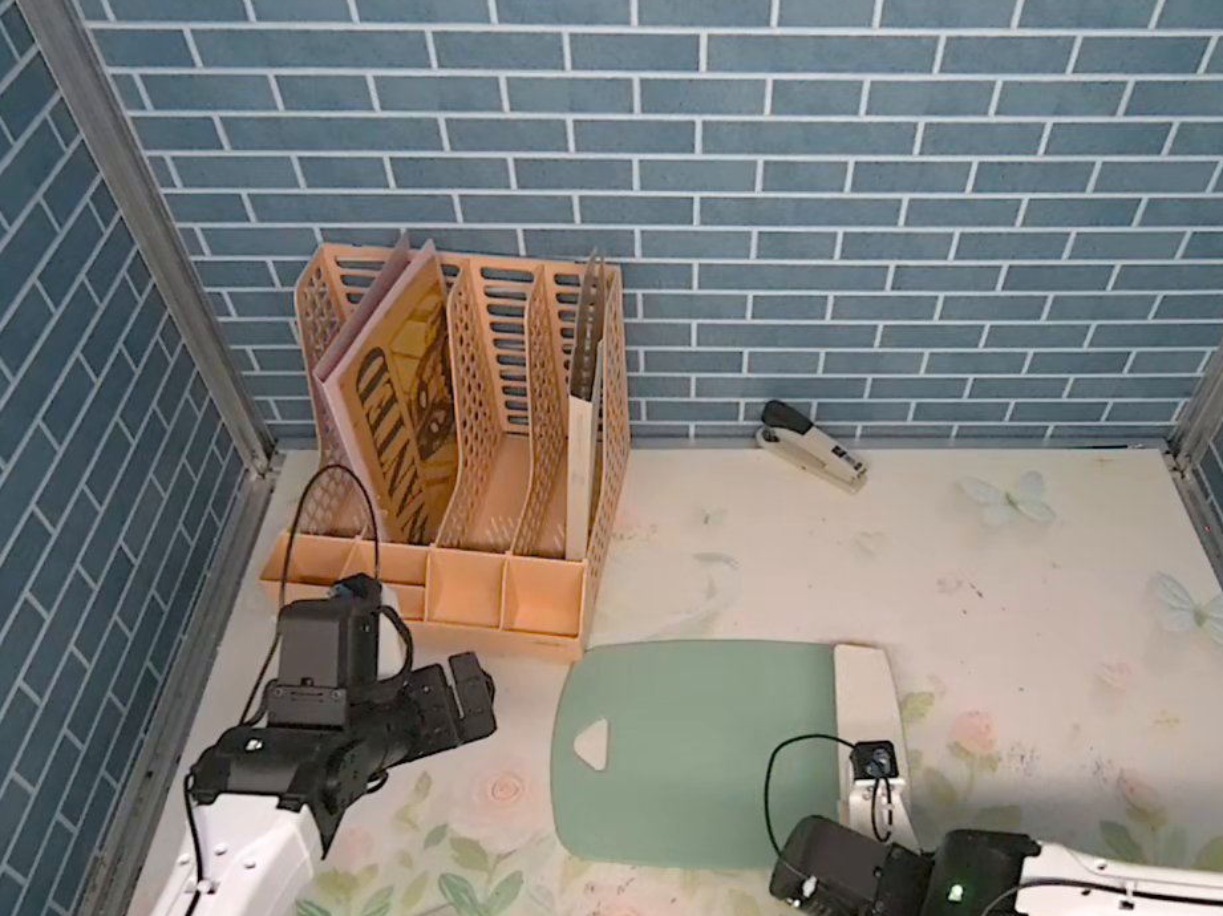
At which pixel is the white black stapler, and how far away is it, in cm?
(784, 430), 119.7 cm
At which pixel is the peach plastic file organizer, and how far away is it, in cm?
(495, 567), 99.8 cm
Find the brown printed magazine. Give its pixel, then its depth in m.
(388, 381), 0.954 m
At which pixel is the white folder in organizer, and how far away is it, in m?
(579, 406), 0.852 m
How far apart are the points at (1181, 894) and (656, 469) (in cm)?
81.5
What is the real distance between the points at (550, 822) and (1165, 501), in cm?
82.9
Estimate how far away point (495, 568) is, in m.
0.997
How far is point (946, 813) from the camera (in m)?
0.938
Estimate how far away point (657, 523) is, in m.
1.156
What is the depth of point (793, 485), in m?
1.203
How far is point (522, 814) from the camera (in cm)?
92.7
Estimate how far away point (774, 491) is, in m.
1.192
